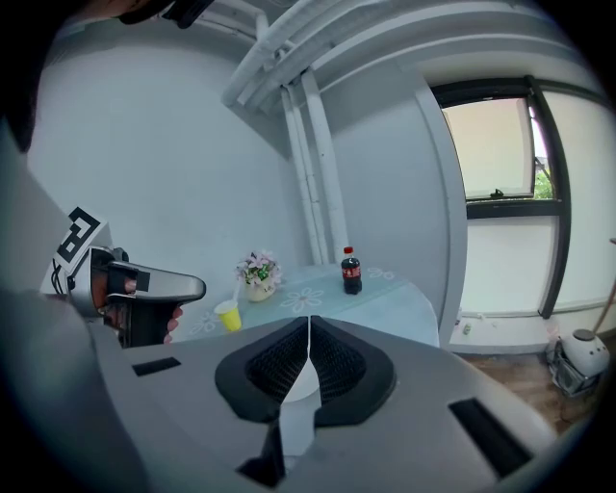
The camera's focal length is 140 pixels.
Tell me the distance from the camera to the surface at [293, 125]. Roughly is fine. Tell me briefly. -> The surface at [293, 125] sits 770 mm from the camera.
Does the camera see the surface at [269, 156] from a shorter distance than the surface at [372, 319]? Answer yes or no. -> no
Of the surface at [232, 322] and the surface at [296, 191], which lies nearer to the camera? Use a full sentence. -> Depth-wise, of the surface at [232, 322] and the surface at [296, 191], the nearer is the surface at [232, 322].
